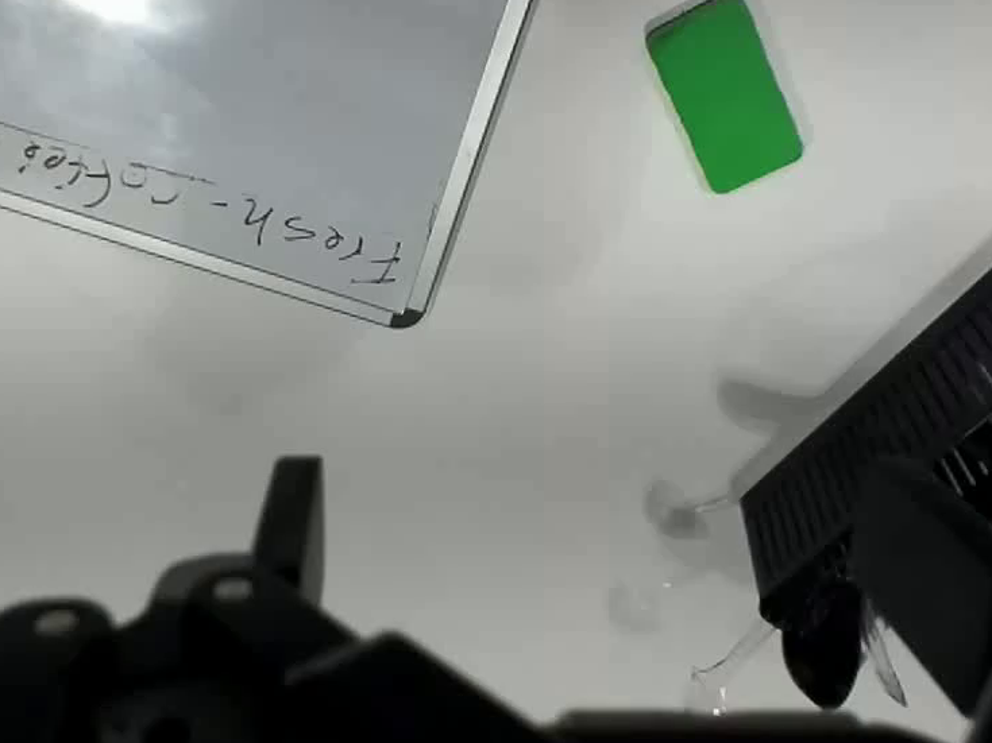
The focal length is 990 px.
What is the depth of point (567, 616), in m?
0.80
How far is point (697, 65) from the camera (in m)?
0.55
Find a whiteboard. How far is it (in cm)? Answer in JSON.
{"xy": [204, 68], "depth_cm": 59.3}
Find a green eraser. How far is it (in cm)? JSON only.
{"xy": [707, 50], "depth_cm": 54.5}
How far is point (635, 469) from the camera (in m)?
0.71
